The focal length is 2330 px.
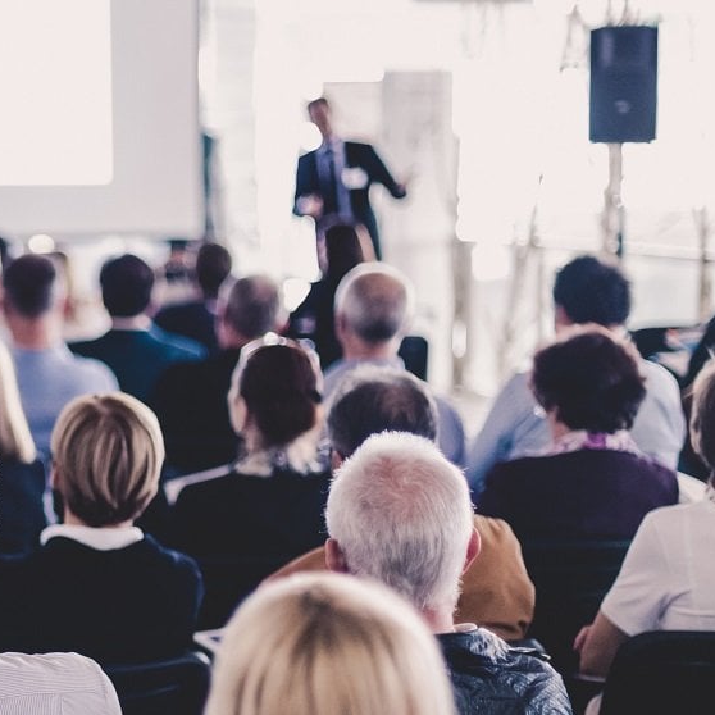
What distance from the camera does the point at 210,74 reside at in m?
18.7

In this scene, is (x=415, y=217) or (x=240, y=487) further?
(x=415, y=217)

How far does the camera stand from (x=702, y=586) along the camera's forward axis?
13.4ft

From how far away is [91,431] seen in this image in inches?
173

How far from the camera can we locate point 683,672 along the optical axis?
11.6 feet

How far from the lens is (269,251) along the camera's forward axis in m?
19.5

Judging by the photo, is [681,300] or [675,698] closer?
[675,698]

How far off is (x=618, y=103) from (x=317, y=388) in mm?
5769

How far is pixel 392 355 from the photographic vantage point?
24.7 feet

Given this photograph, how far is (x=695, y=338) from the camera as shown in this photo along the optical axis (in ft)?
31.4

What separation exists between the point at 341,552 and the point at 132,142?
7.09m

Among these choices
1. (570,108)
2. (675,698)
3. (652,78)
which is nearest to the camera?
(675,698)

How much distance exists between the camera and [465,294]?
16.3 metres

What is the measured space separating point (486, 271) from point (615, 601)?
44.8ft

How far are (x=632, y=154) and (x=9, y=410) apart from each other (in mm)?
11890

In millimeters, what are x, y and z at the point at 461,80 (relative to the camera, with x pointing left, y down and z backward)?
(-746, -1981, -16622)

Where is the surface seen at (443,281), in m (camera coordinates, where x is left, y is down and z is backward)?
(-0.69, -0.60, -18.45)

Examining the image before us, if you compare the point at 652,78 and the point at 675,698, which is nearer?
the point at 675,698

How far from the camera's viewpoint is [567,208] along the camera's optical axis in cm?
1804

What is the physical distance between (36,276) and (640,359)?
2446 mm

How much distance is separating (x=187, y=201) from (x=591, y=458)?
17.4 ft

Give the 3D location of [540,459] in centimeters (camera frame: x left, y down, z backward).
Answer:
(-40, 22, -506)

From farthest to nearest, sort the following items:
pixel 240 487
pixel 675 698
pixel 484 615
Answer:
pixel 240 487, pixel 484 615, pixel 675 698
